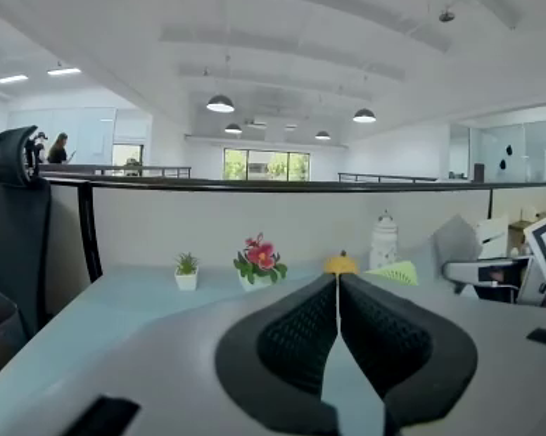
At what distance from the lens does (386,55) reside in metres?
3.01

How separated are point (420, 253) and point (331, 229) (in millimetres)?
367

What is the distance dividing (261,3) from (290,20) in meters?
0.59

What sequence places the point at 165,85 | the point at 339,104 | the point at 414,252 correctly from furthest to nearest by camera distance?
the point at 339,104, the point at 165,85, the point at 414,252

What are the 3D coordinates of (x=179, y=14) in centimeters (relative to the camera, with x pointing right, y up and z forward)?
(-176.8, 305.9, 247.0)

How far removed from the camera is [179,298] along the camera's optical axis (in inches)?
20.50

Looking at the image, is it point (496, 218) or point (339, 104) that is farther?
point (339, 104)

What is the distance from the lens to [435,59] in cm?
268.2

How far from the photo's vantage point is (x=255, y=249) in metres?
0.49

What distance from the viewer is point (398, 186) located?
74.3 centimetres

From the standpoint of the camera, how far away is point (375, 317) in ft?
0.26

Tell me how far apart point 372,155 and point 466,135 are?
8.387 feet

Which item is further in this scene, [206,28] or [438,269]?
[206,28]

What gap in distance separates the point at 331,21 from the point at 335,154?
3714 millimetres

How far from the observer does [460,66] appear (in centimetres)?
221.7

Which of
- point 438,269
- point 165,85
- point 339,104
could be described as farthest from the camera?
point 339,104

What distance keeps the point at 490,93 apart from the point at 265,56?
434.0 cm

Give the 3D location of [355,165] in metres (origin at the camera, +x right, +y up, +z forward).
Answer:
(2.292, 1.458, 5.532)

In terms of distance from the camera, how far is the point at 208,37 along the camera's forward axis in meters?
3.02

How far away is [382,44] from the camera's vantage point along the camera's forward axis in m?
2.71

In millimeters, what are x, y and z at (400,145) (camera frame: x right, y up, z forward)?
(3136, 1746, 4411)

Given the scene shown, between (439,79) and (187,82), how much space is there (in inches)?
224.79

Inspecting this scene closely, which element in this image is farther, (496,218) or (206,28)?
(206,28)
